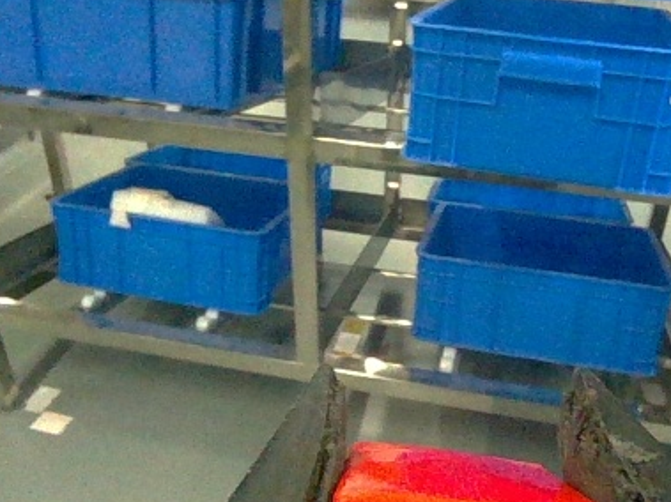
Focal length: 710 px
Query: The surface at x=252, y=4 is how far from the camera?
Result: 104.6 centimetres
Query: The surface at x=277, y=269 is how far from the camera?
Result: 137.6 centimetres
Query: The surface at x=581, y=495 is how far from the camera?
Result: 8.4 centimetres
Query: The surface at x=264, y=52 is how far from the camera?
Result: 111.6 centimetres
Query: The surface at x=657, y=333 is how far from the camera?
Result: 114.3 centimetres
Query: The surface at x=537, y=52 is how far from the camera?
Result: 74.7 centimetres
